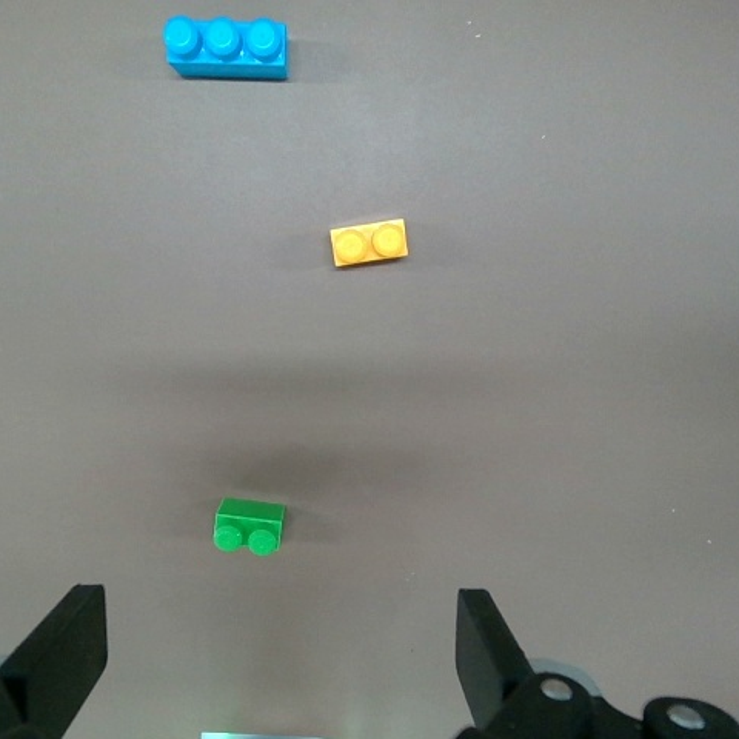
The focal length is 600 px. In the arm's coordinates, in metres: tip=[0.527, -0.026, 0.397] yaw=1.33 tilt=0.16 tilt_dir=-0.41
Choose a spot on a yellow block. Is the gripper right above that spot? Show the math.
Yellow block: at (370, 242)
Spot straight below the gripper: (321, 338)
Offset right in the picture ~ 0.043 m
Offset up in the picture ~ 0.085 m
Picture right, in the arm's axes = (cos(yaw), sin(yaw)) = (cos(1.33), sin(1.33)) = (0.238, 0.971)
Picture up, in the arm's axes = (-sin(yaw), cos(yaw)) = (-0.971, 0.238)
Move = offset right * picture right + offset up * picture up = 0.043 * (0.238, 0.971) + 0.085 * (-0.971, 0.238) = (-0.072, 0.062) m
Goal = tip + move = (0.527, -0.026) + (-0.072, 0.062) = (0.455, 0.036) m
Length of the move = sqrt((-0.072)**2 + 0.062**2) = 0.095 m
Lined up (within 0.02 m)? 0.095 >= 0.02, so no
